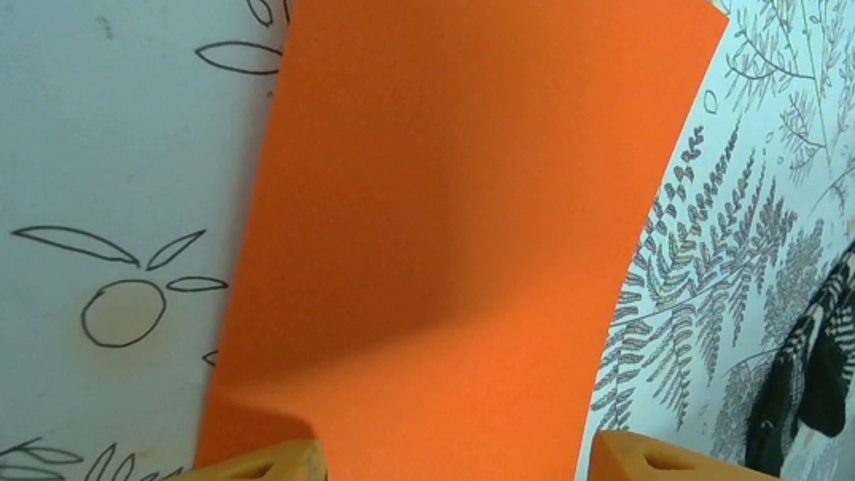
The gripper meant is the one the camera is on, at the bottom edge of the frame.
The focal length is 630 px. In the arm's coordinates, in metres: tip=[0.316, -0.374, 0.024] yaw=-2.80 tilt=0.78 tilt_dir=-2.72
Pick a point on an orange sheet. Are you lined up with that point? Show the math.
Orange sheet: pixel (497, 59)
Going straight down, the gripper lands at: (390, 418)
Gap right in the picture ≈ 0.024 m
Gap up in the picture ≈ 0.055 m
Picture right, in the arm's axes = (cos(yaw), sin(yaw)) = (cos(-2.80), sin(-2.80)) = (-0.942, -0.335)
Picture up, in the arm's axes = (-sin(yaw), cos(yaw)) = (0.335, -0.942)
Move = gap right × picture right + gap up × picture up = 0.024 × (-0.942, -0.335) + 0.055 × (0.335, -0.942) = (-0.004, -0.060) m
Goal = tip + move = (0.316, -0.374) + (-0.004, -0.060) = (0.312, -0.434) m
Distance to move = √((-0.004)² + (-0.060)²) = 0.060 m
Lined up (within 0.02 m)? 0.060 ≥ 0.02, so no
